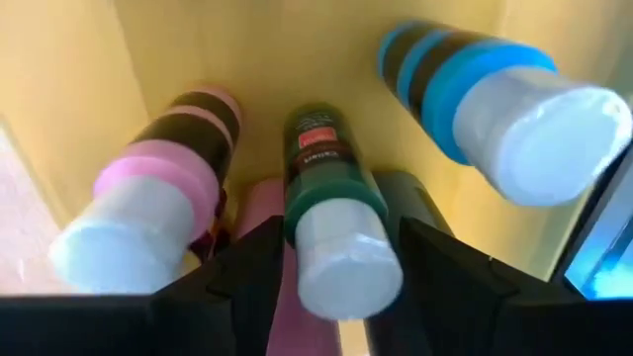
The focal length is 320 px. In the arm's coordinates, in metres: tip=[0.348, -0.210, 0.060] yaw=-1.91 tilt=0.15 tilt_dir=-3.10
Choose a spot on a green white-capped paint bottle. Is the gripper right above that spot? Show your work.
Green white-capped paint bottle: at (331, 212)
Spot straight below the gripper: (346, 230)
Gap right in the image ≈ -0.008 m
Gap up in the image ≈ 0.019 m
Image right, in the arm's axes = (cos(yaw), sin(yaw)) = (cos(-1.91), sin(-1.91)) = (-0.333, -0.943)
Image up, in the arm's axes = (-sin(yaw), cos(yaw)) = (0.943, -0.333)
Move = gap right * image right + gap up * image up = -0.008 * (-0.333, -0.943) + 0.019 * (0.943, -0.333) = (0.021, 0.001) m
Target = tip + move = (0.348, -0.210) + (0.021, 0.001) = (0.369, -0.209) m
Length of the move = sqrt(0.021^2 + 0.001^2) = 0.021 m
Lined up (within 0.02 m)? 0.021 >= 0.02, so no
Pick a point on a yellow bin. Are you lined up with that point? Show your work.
Yellow bin: at (298, 49)
Spot straight below the gripper: (346, 230)
Gap right in the image ≈ -0.015 m
Gap up in the image ≈ 0.049 m
Image right, in the arm's axes = (cos(yaw), sin(yaw)) = (cos(-1.91), sin(-1.91)) = (-0.333, -0.943)
Image up, in the arm's axes = (-sin(yaw), cos(yaw)) = (0.943, -0.333)
Move = gap right * image right + gap up * image up = -0.015 * (-0.333, -0.943) + 0.049 * (0.943, -0.333) = (0.051, -0.002) m
Target = tip + move = (0.348, -0.210) + (0.051, -0.002) = (0.399, -0.212) m
Length of the move = sqrt(0.051^2 + (-0.002)^2) = 0.051 m
Lined up (within 0.02 m)? 0.051 >= 0.02, so no
